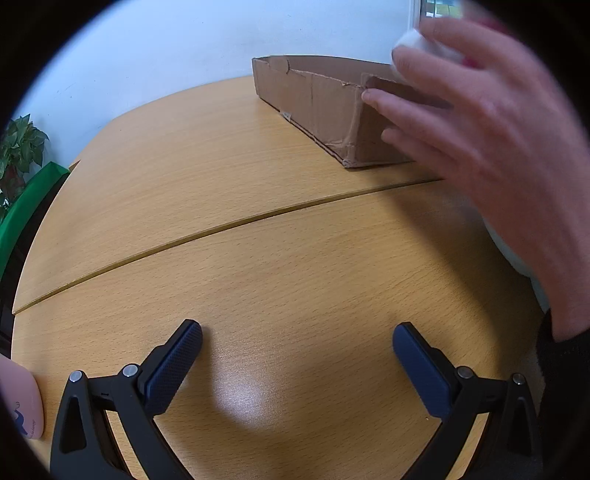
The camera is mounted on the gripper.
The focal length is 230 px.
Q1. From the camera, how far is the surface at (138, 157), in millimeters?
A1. 251 mm.

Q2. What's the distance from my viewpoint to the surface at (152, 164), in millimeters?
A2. 233 mm.

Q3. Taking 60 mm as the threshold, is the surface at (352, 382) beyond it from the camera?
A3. Yes.

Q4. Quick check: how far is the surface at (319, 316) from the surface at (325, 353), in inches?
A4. 0.9 in.

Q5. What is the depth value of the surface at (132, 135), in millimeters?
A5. 312 mm.

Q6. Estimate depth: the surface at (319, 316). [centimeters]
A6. 13.4 cm.

